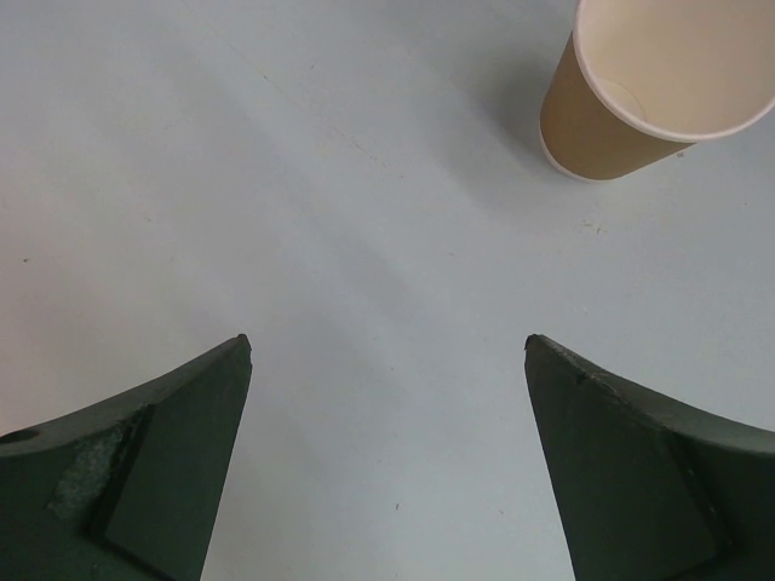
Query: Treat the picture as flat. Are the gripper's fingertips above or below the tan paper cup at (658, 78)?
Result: In the picture, the gripper's fingertips are below the tan paper cup at (658, 78).
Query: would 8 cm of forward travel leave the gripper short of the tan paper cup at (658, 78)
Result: Yes.
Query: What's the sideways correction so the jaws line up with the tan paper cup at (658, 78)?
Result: Estimate: 14.7 cm to the right.
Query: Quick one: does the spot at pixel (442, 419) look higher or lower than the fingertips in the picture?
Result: The spot at pixel (442, 419) is lower in the picture.
